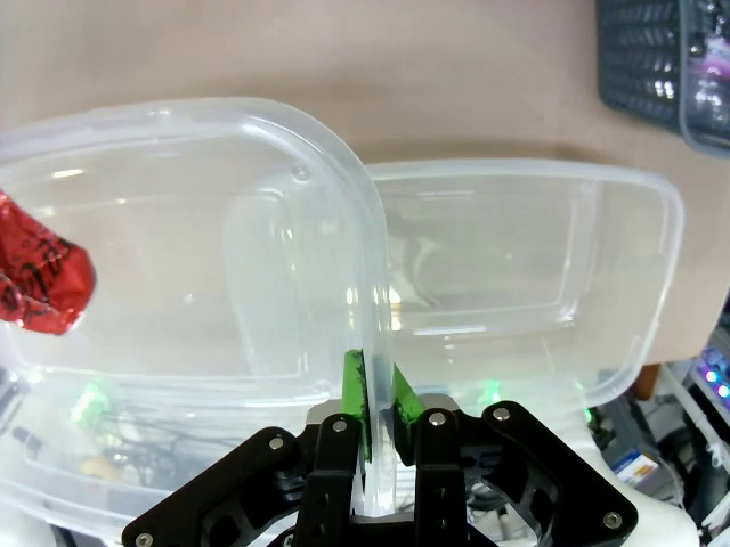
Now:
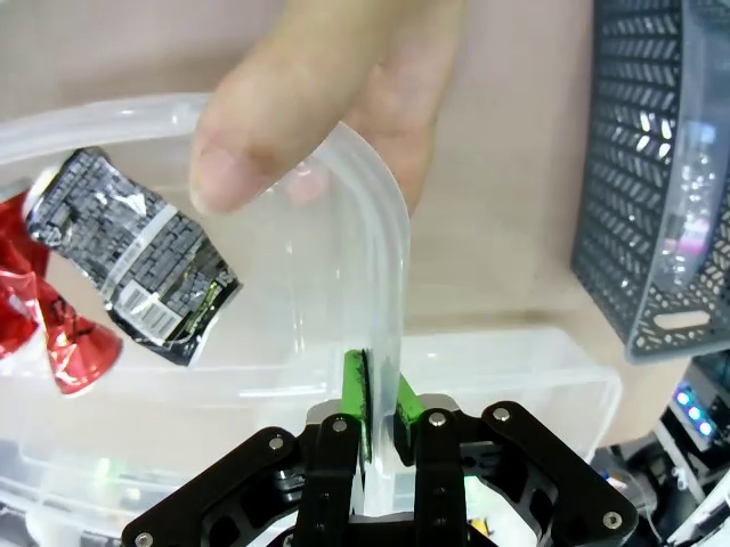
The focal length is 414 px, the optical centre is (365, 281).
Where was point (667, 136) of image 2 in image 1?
out of view
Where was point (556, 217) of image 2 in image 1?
[573, 34]
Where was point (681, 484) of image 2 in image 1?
[716, 461]
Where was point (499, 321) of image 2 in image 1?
[526, 154]
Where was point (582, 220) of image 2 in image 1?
[601, 39]
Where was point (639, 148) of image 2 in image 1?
out of view
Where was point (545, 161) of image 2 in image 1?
out of view
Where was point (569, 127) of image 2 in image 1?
out of view
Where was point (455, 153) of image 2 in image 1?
out of view
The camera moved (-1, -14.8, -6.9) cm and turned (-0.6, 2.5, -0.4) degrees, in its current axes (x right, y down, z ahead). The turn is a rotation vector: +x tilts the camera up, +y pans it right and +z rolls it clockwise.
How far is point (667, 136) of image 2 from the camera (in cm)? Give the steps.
Same point in image 1: out of view, so can't triangulate
Depth ≈ 20.0 cm
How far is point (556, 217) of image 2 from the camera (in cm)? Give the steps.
Same point in image 1: (573, 34)
Lens distortion: too large to triangulate
Depth ≈ 34.3 cm
